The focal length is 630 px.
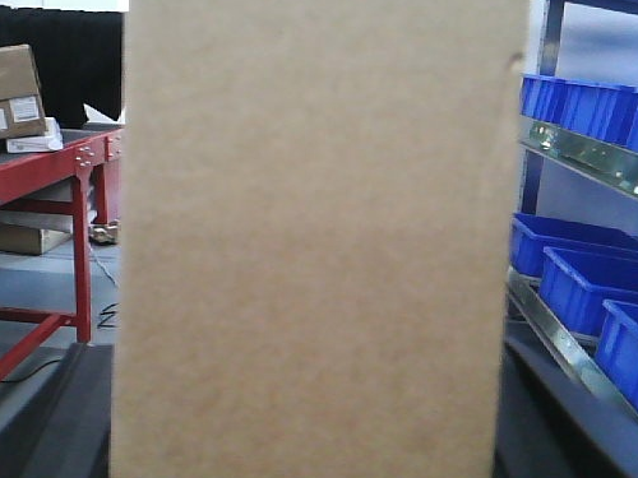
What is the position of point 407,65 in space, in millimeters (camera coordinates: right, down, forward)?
(10, -20, 71)

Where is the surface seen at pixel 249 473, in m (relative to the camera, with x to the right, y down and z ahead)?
(-0.008, 0.028, 0.077)

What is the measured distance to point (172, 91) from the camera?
0.07m

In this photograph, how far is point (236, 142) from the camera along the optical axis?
71 mm

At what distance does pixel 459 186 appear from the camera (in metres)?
0.07

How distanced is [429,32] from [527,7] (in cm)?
1.2

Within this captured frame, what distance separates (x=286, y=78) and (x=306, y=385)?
36 millimetres

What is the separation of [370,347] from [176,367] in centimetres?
2.3

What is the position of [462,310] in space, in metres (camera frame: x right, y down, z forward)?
(0.017, 0.008, 0.076)

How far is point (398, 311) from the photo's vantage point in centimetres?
7.5

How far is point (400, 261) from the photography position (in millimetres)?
75

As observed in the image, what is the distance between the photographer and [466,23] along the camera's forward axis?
0.07 meters

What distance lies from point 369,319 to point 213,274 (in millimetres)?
19

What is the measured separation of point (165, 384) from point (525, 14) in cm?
6.0

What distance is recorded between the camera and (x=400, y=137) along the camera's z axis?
72 mm

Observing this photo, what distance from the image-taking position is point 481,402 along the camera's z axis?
0.256 ft

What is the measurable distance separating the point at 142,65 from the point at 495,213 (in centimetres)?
4.4

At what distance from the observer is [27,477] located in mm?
71
